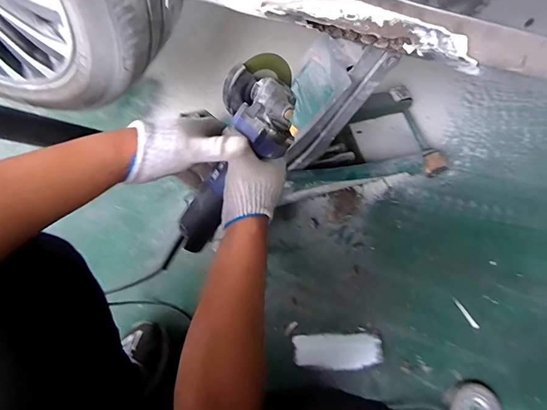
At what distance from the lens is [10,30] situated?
0.632 meters

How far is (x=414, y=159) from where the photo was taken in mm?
838

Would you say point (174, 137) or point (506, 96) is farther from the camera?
point (506, 96)

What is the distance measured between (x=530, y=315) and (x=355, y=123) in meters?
0.604

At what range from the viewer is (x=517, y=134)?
909mm

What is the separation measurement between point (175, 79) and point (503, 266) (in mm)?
978

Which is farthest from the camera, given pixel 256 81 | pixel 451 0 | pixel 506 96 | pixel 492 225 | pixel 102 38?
pixel 506 96

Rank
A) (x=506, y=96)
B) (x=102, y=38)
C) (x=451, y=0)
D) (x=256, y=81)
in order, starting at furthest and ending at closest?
(x=506, y=96), (x=102, y=38), (x=256, y=81), (x=451, y=0)

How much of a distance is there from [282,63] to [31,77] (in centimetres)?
52.8

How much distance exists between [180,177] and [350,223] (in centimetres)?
45.1

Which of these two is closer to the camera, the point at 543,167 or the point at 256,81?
the point at 256,81

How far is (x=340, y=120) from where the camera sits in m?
0.657

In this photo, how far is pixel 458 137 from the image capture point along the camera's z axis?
3.005ft

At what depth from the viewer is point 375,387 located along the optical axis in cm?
71.0

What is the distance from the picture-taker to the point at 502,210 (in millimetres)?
808

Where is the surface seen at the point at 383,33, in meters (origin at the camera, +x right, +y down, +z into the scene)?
(0.128, -0.199, 0.399)

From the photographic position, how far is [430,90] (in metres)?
0.997

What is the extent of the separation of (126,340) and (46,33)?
1.842 ft

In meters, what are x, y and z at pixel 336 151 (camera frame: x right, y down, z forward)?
(0.147, -0.124, 0.819)

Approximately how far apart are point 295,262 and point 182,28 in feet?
2.255

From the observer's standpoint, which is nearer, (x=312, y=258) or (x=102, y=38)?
(x=102, y=38)

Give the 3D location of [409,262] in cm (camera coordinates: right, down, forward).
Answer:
(31.4, 13.2, 81.2)

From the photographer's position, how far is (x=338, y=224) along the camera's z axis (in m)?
0.845
